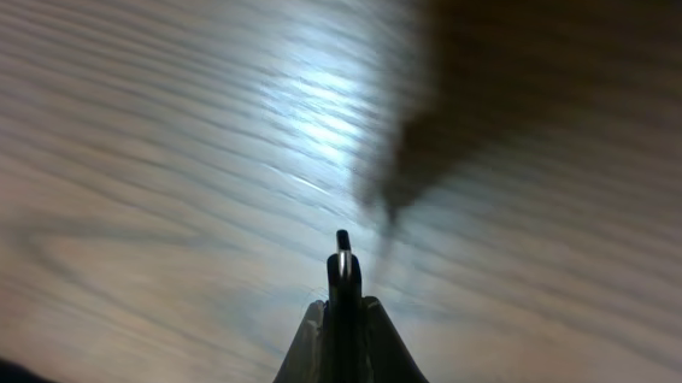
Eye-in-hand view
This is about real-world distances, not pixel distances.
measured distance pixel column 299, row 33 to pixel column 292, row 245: 6.6 centimetres
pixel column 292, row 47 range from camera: 8.7 centimetres
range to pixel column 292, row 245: 12.5 centimetres
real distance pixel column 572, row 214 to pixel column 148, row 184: 12.2 centimetres
